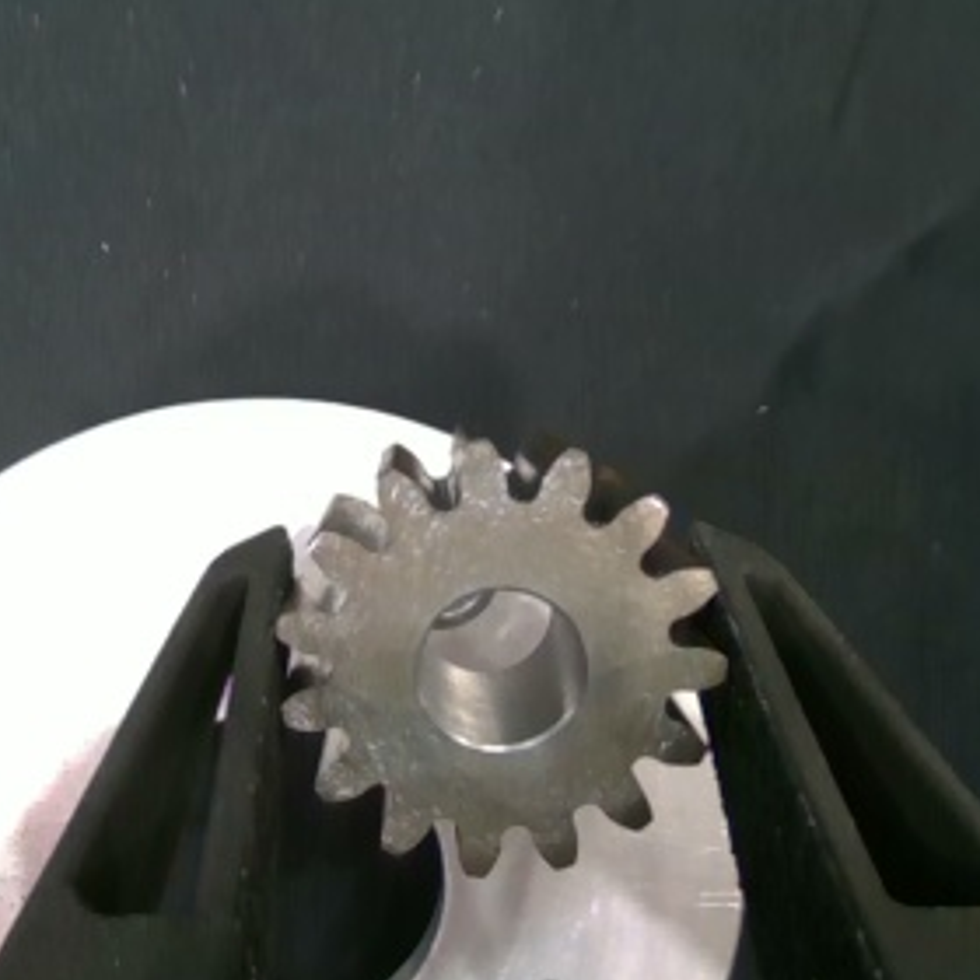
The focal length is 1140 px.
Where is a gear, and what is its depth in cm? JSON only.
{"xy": [509, 733], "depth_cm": 10.8}
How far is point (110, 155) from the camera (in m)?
0.157
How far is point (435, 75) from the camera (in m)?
0.155
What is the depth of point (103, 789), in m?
0.086
